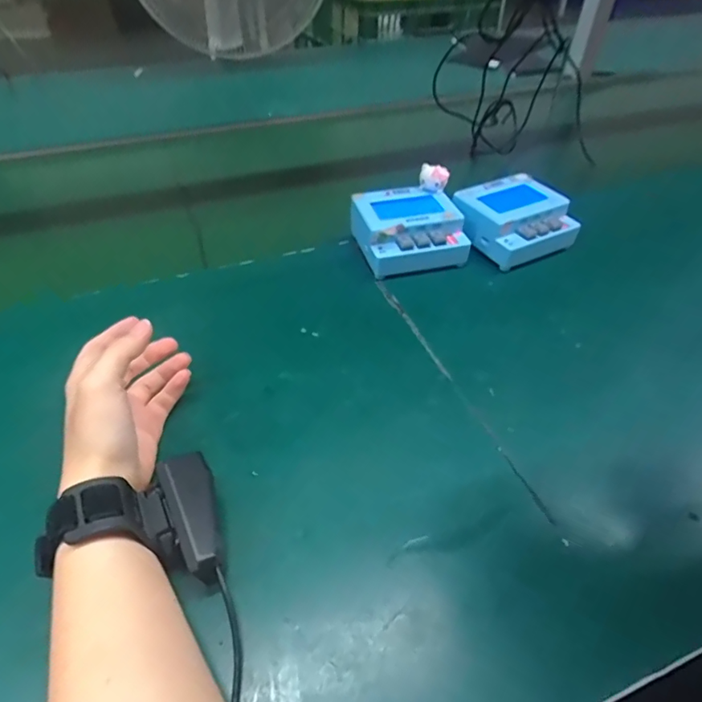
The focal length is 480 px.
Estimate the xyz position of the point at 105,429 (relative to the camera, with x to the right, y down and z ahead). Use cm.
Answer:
(-13.9, 4.4, 27.4)

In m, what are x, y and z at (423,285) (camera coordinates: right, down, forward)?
(0.072, -0.065, 0.479)

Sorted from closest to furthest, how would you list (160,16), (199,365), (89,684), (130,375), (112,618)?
(89,684)
(112,618)
(130,375)
(199,365)
(160,16)

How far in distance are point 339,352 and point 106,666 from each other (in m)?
0.270

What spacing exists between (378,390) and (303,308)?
0.408 feet

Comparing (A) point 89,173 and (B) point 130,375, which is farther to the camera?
(A) point 89,173

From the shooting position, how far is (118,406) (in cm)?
28.3

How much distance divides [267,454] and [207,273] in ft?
0.776

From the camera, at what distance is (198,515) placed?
0.922ft

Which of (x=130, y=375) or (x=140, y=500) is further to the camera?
(x=130, y=375)

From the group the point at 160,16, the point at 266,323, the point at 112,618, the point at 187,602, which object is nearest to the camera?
the point at 112,618

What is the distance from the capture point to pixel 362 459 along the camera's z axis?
357 millimetres

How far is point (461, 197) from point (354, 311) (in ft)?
0.629

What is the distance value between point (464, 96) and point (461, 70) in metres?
0.048

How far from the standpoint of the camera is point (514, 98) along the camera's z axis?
97.5 cm

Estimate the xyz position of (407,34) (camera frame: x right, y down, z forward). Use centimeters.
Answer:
(15.7, -87.6, 134.0)

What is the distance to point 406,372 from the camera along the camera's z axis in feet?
1.338

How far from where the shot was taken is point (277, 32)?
44.80 inches

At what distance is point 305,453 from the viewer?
13.89 inches

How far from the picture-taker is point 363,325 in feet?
1.458

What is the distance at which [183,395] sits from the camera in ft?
1.248

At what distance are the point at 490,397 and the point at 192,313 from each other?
27.9 cm

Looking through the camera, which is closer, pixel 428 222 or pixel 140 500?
pixel 140 500
